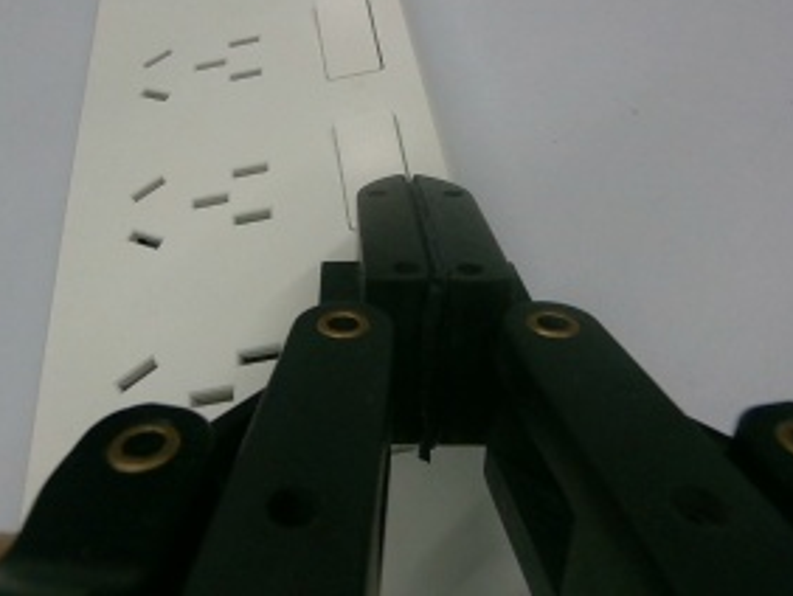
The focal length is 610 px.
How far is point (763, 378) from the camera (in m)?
0.12
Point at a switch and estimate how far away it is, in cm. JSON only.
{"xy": [341, 12], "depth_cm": 16.2}
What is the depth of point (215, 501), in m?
0.06
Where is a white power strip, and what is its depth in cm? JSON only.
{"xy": [254, 99], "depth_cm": 15.0}
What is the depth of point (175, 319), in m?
0.12
